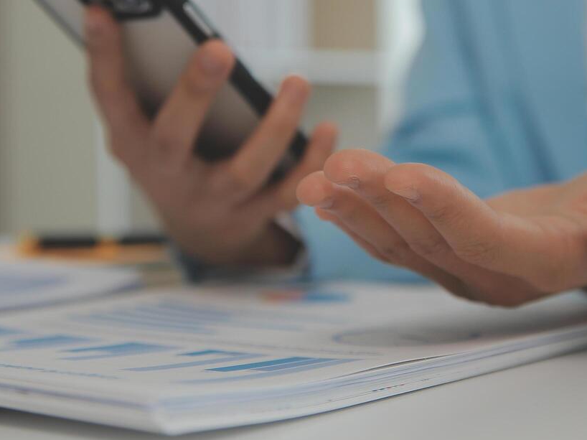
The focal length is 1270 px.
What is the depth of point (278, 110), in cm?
50.9
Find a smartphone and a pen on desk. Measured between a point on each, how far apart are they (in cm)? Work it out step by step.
Smartphone: at (141, 19), depth ≈ 50.6 cm
Pen on desk: at (89, 244), depth ≈ 69.4 cm
Offset in the image plane ≈ 12.4 cm
Depth offset = 69.4 - 50.6 = 18.8 cm
Straight-line distance = sqrt(offset in the image plane^2 + depth offset^2) = sqrt(12.4^2 + 18.8^2) = 22.5 cm
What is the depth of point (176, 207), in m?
0.568
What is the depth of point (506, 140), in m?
0.732
